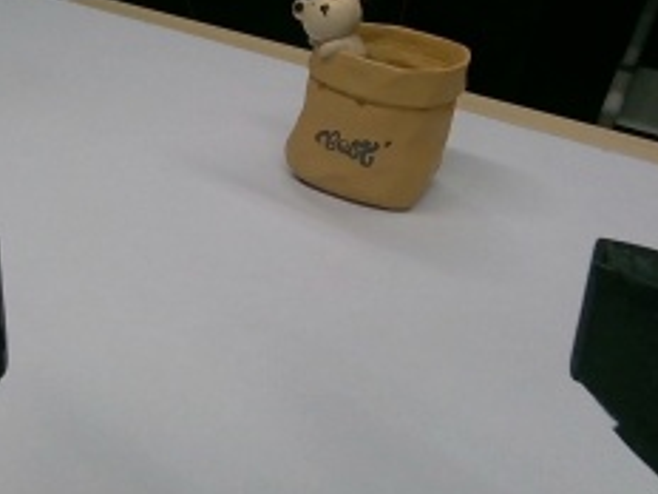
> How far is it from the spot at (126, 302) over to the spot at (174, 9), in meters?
roughly 1.455m
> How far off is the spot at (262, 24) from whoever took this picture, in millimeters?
roughly 1494mm
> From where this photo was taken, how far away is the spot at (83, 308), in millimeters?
roughly 240mm
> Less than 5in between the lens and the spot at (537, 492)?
no
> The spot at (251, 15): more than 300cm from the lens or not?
no
